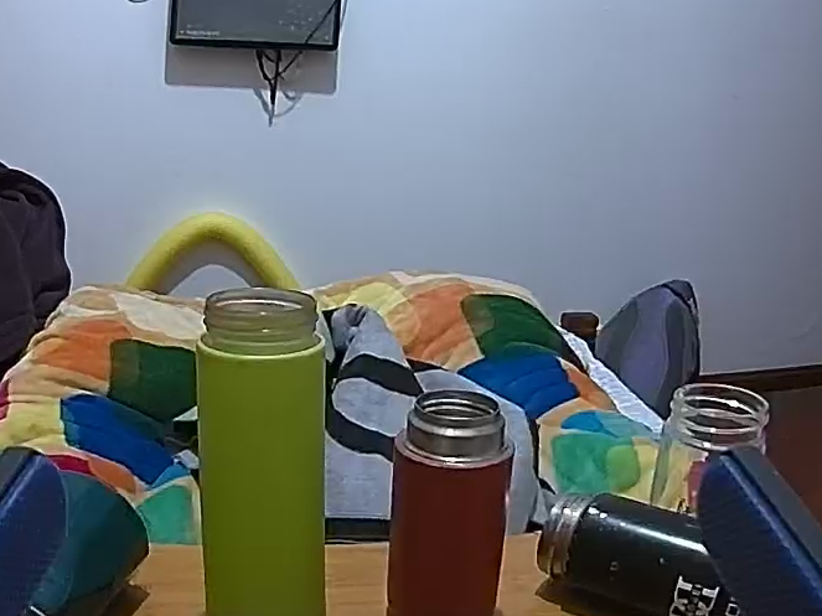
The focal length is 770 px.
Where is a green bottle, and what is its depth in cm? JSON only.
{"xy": [262, 362], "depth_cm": 33.0}
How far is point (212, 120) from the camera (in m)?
1.824
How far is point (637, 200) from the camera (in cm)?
206.6
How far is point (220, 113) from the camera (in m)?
1.825
